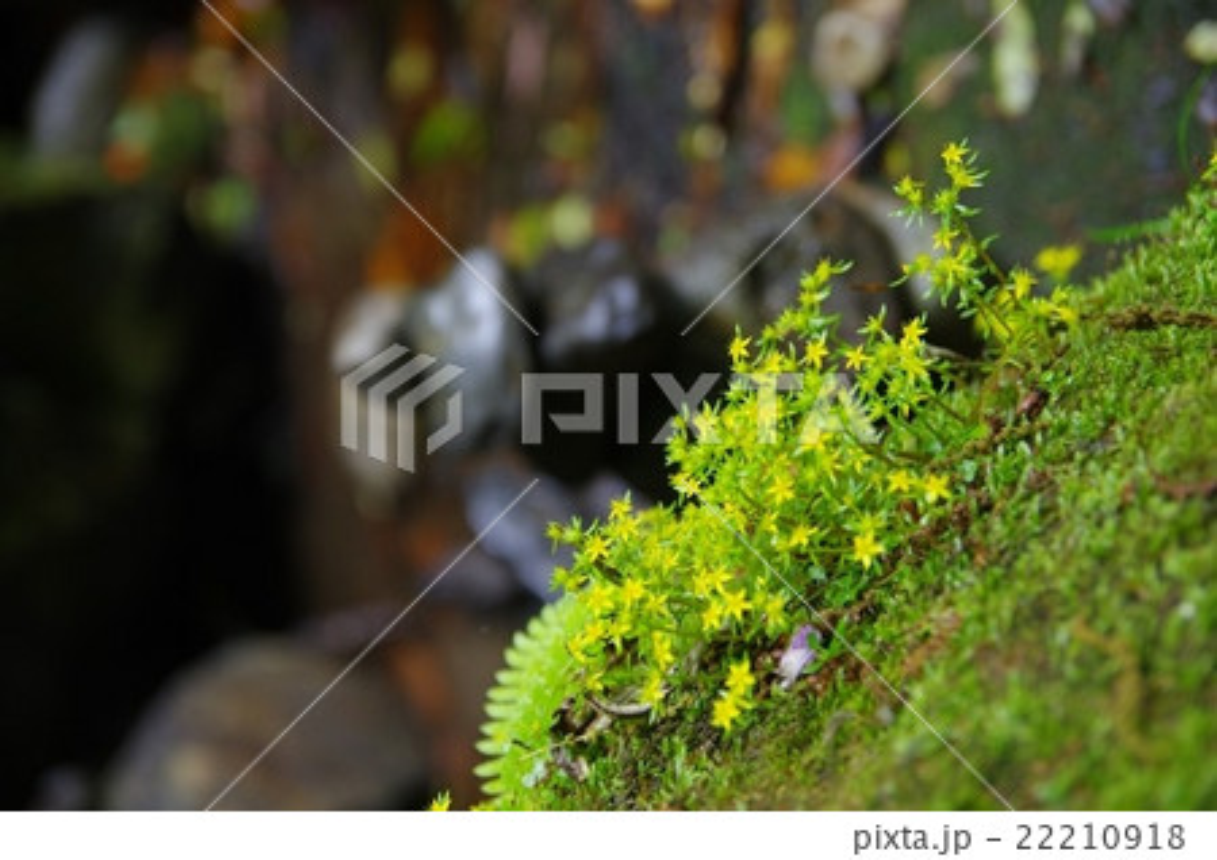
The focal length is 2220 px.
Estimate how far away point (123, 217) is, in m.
1.56
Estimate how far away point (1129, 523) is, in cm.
68.3
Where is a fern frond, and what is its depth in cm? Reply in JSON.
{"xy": [528, 704], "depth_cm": 76.2}
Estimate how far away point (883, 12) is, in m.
1.09
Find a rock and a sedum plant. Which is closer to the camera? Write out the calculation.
Rock: pixel (252, 718), depth ≈ 143.0 cm
Sedum plant: pixel (761, 512), depth ≈ 73.6 cm
Comparison: 73.6 < 143.0
Closer to the camera: sedum plant
